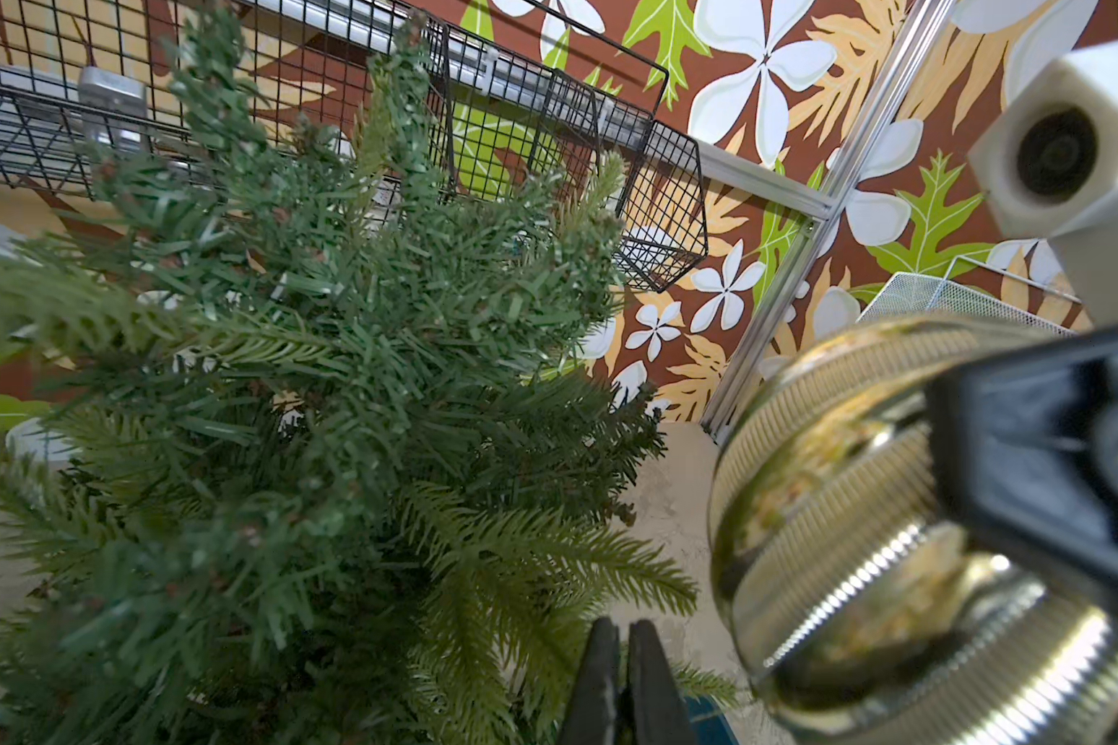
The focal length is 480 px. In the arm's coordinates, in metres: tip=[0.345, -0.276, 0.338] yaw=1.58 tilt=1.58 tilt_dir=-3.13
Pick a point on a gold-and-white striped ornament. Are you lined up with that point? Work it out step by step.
Gold-and-white striped ornament: at (869, 547)
Going straight down, the gripper lands at: (622, 649)
Offset right in the image ≈ 0.012 m
Offset up in the image ≈ -0.019 m (measured parallel to the ground, though from here the point appears above the landing spot)
Image right, in the arm's axes = (cos(yaw), sin(yaw)) = (cos(1.58), sin(1.58)) = (-0.009, 1.000)
Image up, in the arm's axes = (-sin(yaw), cos(yaw)) = (-1.000, -0.009)
Move = offset right · image right + offset up · image up = 0.012 · (-0.009, 1.000) + (-0.019) · (-1.000, -0.009) = (0.019, 0.012) m
Goal = tip + move = (0.345, -0.276) + (0.019, 0.012) = (0.364, -0.264) m
Distance to move = √(0.019² + 0.012²) = 0.022 m
Lined up (within 0.02 m)? 0.022 ≥ 0.02, so no
